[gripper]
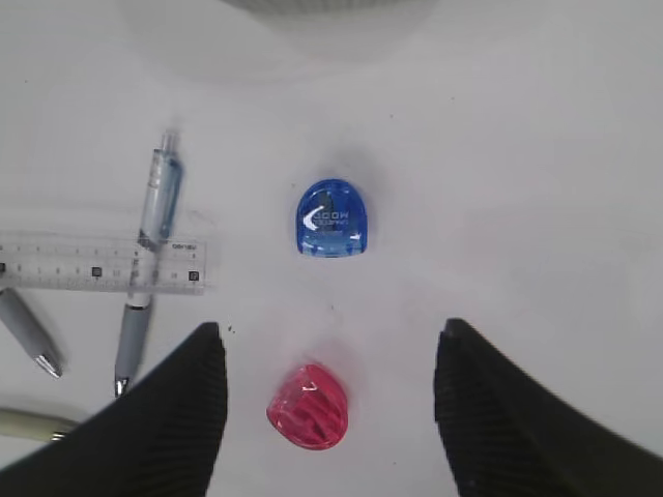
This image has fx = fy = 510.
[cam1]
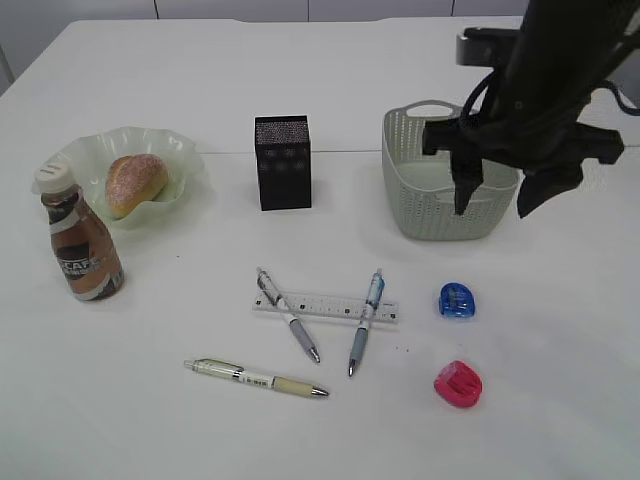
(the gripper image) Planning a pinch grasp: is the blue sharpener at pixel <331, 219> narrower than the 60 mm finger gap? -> yes
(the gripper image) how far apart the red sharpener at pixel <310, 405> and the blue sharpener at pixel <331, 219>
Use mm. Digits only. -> 100
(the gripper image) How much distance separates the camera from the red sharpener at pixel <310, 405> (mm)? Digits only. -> 269
